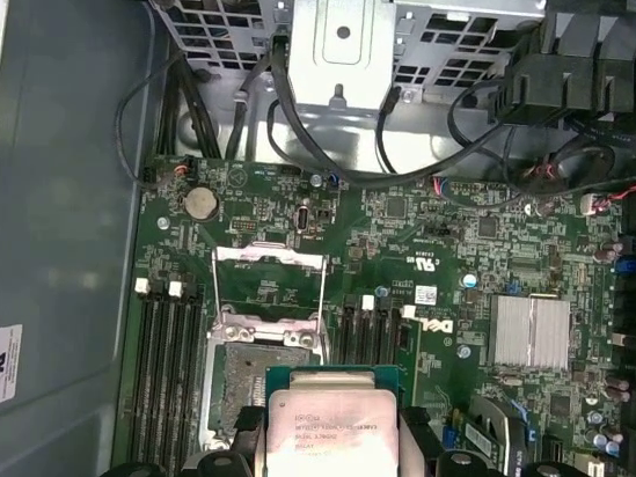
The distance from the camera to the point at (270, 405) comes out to 15.0 cm.
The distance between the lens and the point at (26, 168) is 17.1 cm.
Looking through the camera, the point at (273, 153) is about 30.8 cm away.
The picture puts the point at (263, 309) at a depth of 28.6 cm.
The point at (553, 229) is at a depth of 29.2 cm.
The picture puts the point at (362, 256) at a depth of 28.7 cm.
